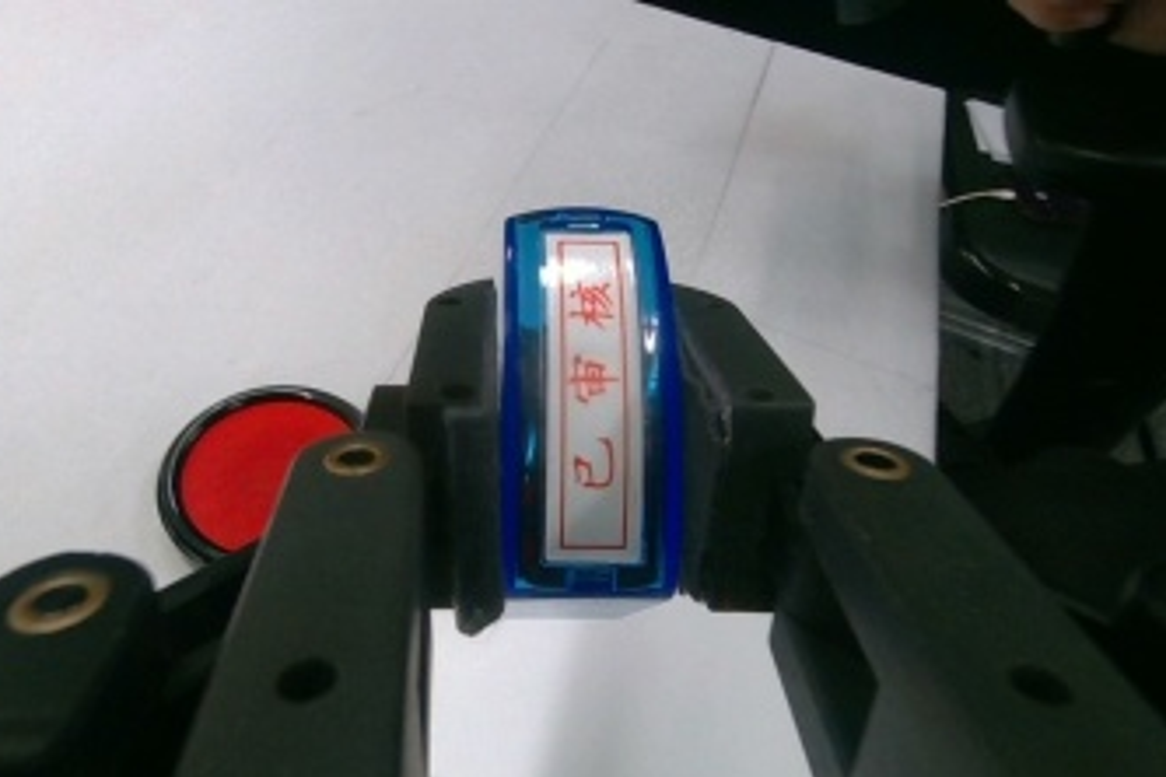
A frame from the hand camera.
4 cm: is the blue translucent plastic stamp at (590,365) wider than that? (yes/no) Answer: no
